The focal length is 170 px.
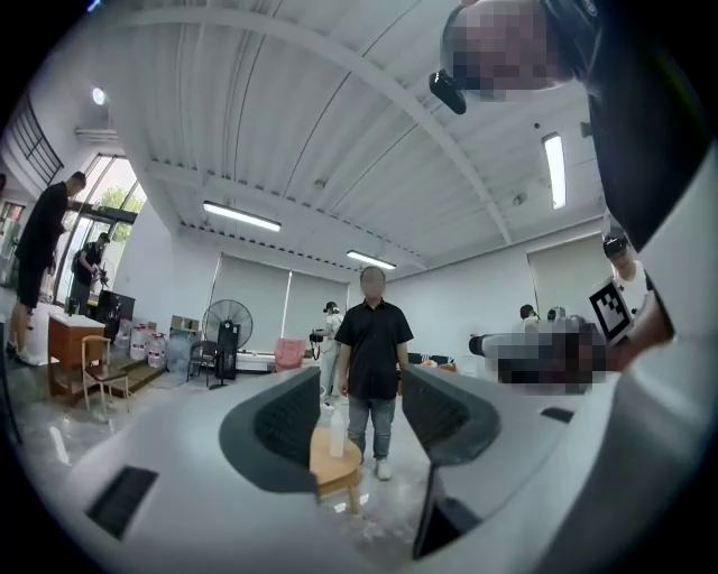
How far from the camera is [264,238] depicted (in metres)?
3.246

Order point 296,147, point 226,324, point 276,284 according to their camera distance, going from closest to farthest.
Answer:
point 296,147
point 226,324
point 276,284

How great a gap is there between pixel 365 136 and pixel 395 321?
166.2cm

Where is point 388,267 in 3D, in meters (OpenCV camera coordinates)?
(0.600, -0.397, 3.440)

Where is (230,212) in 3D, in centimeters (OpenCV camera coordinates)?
(-172.6, -99.5, 183.4)

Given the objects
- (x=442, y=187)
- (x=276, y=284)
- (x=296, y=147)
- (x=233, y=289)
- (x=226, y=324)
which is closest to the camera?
(x=296, y=147)

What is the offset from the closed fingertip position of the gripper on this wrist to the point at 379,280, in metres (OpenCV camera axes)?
(0.139, -0.095, 1.116)

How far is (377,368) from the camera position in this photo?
1028mm

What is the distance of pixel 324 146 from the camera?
1380 millimetres

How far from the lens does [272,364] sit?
316.8cm

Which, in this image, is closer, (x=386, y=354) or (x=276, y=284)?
(x=386, y=354)

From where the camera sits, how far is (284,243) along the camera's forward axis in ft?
11.436

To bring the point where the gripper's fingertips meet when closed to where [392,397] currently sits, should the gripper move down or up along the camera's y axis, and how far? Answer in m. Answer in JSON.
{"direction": "down", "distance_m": 0.688}

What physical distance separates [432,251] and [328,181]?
2.512 metres

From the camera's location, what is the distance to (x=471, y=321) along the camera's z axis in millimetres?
2860

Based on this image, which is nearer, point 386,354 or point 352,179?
point 386,354

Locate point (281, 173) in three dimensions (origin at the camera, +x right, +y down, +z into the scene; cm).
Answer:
(-93.7, -135.6, 169.0)

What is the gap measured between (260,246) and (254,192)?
6.493ft

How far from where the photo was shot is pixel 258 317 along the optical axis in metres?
3.498

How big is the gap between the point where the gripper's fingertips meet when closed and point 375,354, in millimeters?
1040

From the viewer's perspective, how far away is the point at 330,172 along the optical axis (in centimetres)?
169.9

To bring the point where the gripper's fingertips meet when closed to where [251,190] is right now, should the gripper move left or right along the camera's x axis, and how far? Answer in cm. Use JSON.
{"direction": "left", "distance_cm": 143.0}

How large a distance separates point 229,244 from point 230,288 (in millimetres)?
976

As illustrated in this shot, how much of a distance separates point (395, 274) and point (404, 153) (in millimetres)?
3490

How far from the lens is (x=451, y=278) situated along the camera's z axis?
3.389 meters

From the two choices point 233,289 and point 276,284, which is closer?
point 233,289

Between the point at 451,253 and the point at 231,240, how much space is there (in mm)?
4853
